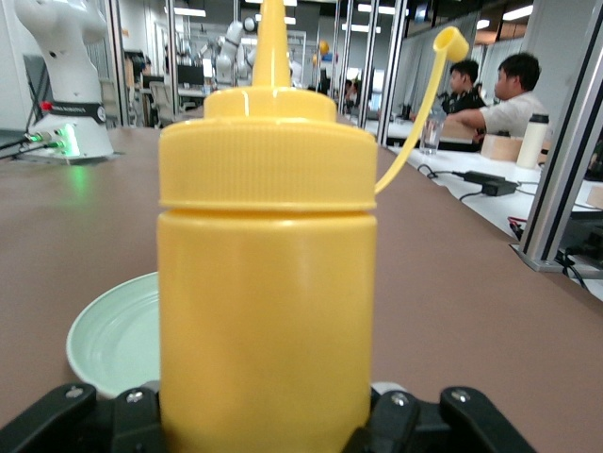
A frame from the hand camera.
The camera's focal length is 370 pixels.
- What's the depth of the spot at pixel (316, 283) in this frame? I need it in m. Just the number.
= 0.083
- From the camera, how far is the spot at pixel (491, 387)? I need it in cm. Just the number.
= 31.7
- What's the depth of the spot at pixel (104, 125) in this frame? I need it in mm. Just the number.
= 1004
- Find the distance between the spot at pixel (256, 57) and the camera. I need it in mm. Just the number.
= 100
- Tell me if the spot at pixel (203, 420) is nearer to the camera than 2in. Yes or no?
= no
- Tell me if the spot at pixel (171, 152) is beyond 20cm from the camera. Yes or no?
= no
